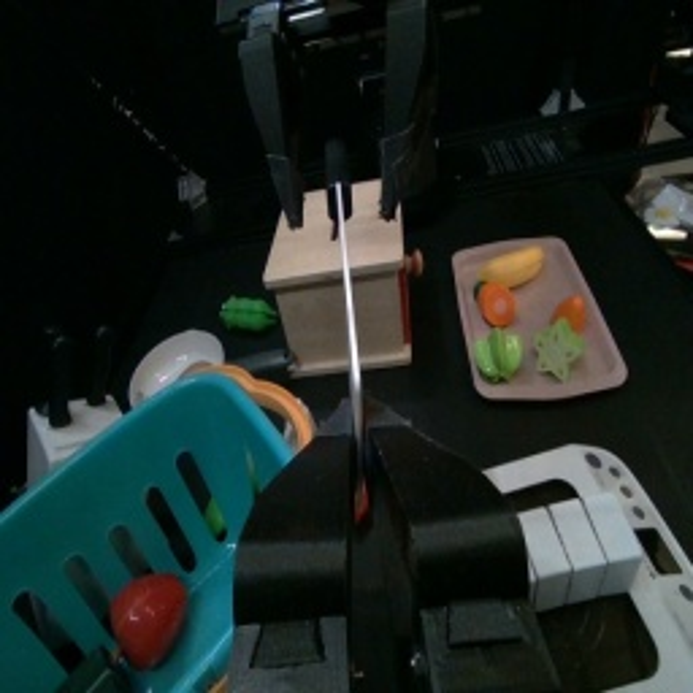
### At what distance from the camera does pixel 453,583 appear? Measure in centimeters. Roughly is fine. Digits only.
7

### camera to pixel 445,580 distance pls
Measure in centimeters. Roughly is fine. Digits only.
7

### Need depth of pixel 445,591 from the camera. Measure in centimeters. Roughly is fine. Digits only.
7

